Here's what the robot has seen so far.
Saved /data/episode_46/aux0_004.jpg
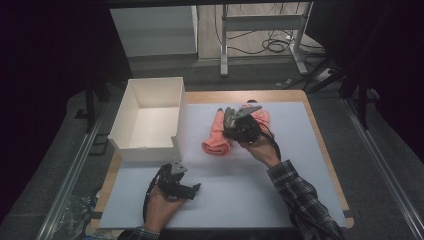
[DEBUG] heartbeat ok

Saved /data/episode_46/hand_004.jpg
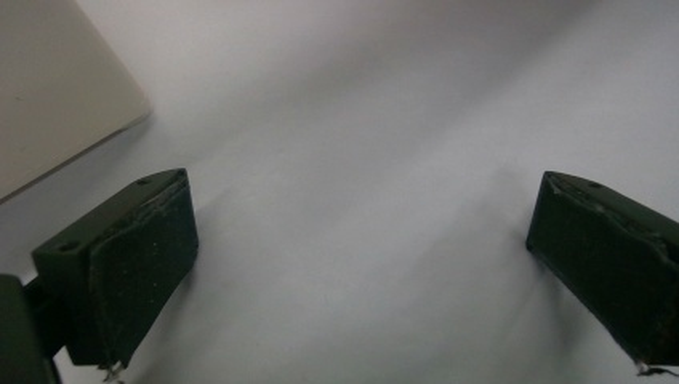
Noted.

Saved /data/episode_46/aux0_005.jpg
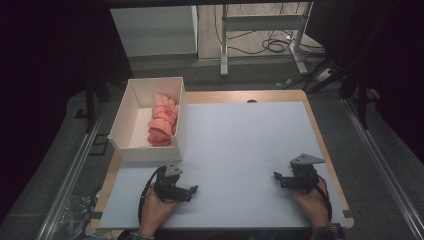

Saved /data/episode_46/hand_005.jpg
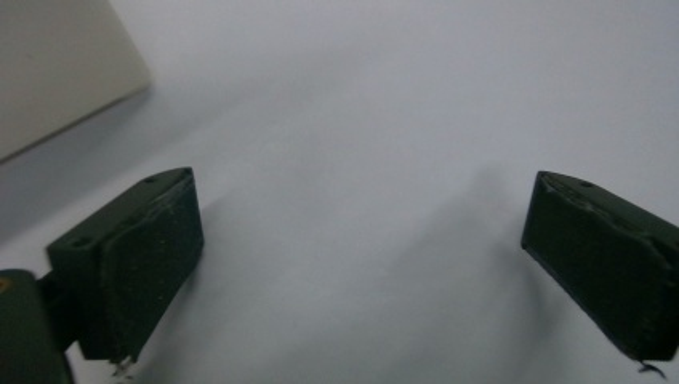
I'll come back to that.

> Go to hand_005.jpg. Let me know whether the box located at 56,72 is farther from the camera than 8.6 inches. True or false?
false
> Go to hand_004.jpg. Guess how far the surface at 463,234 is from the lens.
3.9 inches or so.
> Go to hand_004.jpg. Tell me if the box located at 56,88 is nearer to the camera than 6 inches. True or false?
true
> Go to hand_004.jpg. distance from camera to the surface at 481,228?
Roughly 4.0 inches from the viewpoint.
